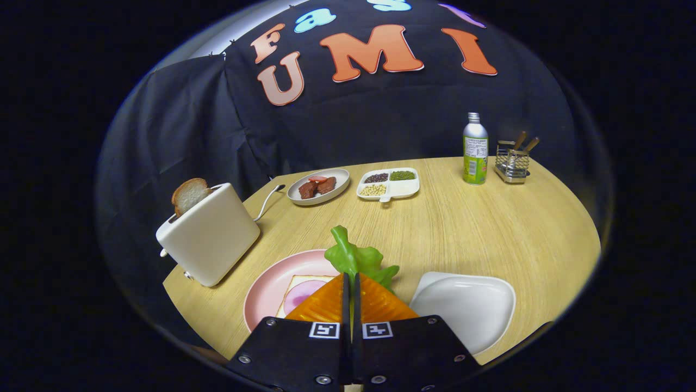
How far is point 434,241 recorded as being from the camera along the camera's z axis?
0.870 ft

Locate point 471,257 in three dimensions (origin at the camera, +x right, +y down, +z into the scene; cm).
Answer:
(17.5, 9.3, 21.2)

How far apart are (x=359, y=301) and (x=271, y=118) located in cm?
103.8

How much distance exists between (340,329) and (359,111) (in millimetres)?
753

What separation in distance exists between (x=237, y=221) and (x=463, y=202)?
0.48 m

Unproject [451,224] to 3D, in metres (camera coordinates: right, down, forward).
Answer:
(0.174, 0.043, 0.283)

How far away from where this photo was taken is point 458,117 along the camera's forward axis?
1.628 ft

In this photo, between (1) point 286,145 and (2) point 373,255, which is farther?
(1) point 286,145

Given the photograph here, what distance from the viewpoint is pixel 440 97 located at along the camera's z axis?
476mm

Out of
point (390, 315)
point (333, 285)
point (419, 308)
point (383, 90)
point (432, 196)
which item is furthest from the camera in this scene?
point (383, 90)

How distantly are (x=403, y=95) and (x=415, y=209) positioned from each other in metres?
0.50

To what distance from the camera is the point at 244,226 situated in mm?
349

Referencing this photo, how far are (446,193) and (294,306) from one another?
0.38m

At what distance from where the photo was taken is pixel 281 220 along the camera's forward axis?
17.86 inches

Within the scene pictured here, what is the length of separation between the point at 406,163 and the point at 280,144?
28.35 inches

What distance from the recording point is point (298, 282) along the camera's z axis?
0.20 meters

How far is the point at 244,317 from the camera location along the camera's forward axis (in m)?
0.17

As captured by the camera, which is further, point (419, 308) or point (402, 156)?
point (402, 156)

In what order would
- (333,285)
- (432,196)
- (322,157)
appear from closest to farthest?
(333,285)
(432,196)
(322,157)

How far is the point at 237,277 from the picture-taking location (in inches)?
11.29

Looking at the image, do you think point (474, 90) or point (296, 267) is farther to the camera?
point (474, 90)

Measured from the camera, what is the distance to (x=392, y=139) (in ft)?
2.17

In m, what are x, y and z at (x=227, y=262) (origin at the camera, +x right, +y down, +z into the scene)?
(-0.267, 0.145, 0.287)
